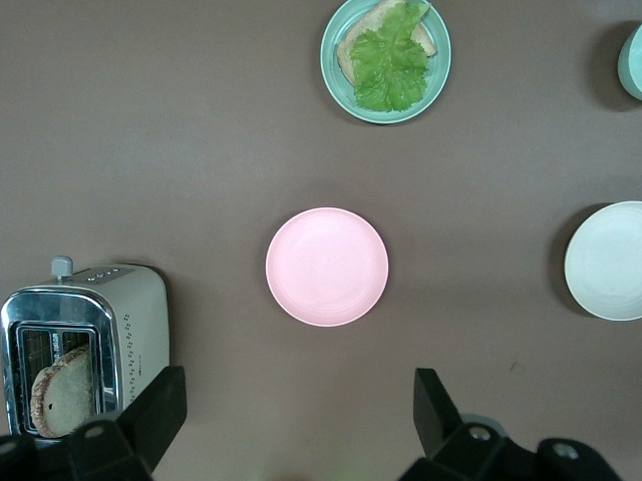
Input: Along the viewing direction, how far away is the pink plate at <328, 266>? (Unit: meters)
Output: 0.657 m
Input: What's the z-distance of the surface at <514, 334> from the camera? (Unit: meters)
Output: 0.673 m
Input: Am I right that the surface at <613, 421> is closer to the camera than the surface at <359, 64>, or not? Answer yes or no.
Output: no
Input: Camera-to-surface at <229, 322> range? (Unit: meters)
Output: 0.676 m
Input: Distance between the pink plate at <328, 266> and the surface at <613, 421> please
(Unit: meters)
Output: 0.585 m
